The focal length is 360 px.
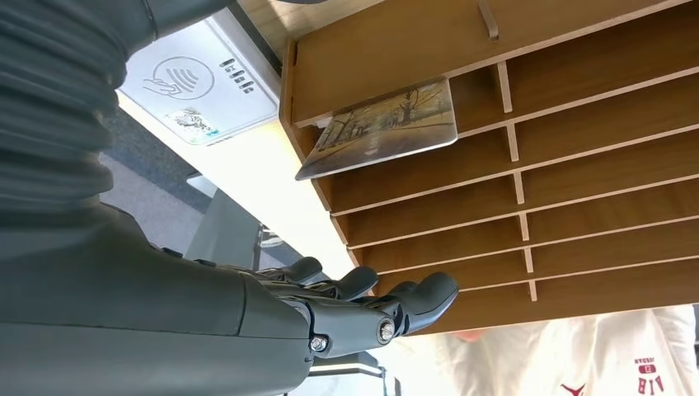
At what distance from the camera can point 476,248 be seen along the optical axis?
0.211 meters

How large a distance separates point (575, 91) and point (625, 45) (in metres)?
0.030

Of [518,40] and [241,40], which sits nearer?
[518,40]

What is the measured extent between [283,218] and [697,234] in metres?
0.321

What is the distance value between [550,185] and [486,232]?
4.4 cm

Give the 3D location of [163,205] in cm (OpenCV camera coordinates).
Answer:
(-90.6, 1.8, 173.2)

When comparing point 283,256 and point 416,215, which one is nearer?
point 416,215

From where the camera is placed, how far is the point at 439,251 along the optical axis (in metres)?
0.219

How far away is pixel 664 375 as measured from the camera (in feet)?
2.193

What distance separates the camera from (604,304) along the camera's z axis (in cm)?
21.5

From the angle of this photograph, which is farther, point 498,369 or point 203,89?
point 498,369

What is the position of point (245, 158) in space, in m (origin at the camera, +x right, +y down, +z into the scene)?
(-0.087, -0.036, 0.299)

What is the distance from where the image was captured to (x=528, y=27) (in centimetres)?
14.2

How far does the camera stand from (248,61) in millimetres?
195

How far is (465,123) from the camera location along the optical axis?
16.7 centimetres

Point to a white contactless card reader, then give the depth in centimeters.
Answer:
[203, 82], 20.6 centimeters

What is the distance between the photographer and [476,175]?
7.09 inches

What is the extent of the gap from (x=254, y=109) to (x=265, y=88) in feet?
0.062
